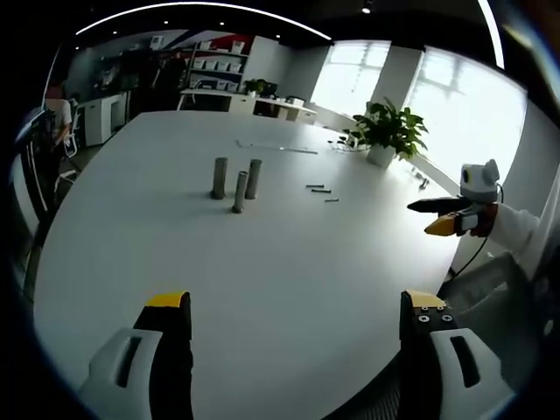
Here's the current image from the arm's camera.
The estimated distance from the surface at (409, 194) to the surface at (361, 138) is 34.4 centimetres.
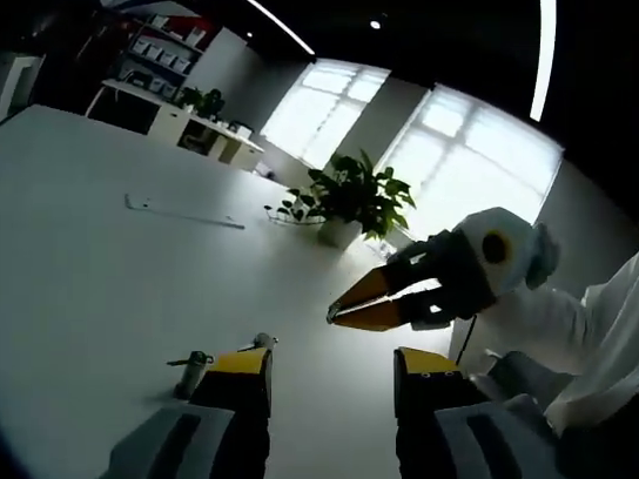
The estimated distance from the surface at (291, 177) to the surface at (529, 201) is 299.5 centimetres.
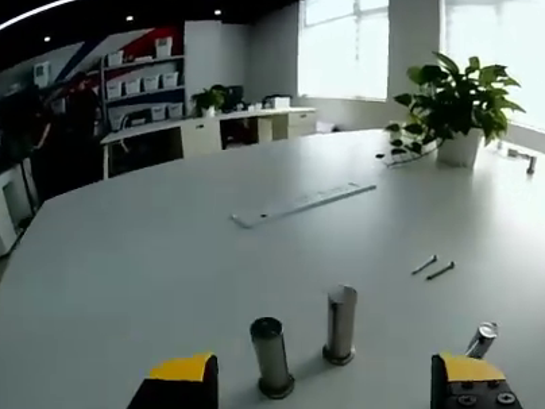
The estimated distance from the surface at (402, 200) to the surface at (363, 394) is 39.3 centimetres.
